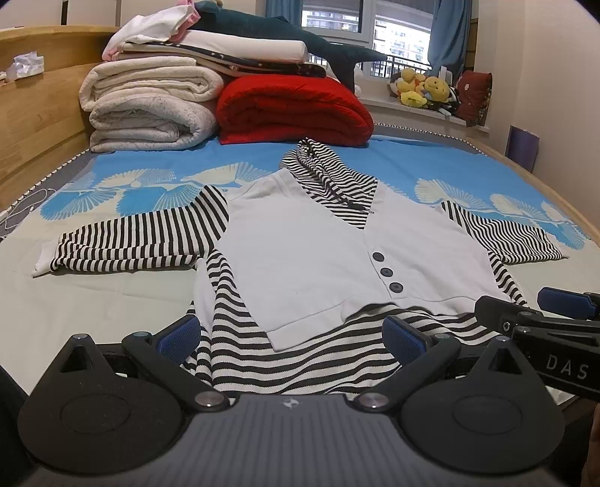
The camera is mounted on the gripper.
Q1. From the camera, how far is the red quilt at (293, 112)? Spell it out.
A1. eighty-nine centimetres

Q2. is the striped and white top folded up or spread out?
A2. spread out flat

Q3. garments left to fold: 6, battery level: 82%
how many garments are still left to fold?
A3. there are 6 garments left to fold.

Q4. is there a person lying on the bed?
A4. no, there's nobody lying on the bed.

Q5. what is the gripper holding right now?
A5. nothing, it's empty

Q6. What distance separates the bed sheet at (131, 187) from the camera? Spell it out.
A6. sixty-two centimetres

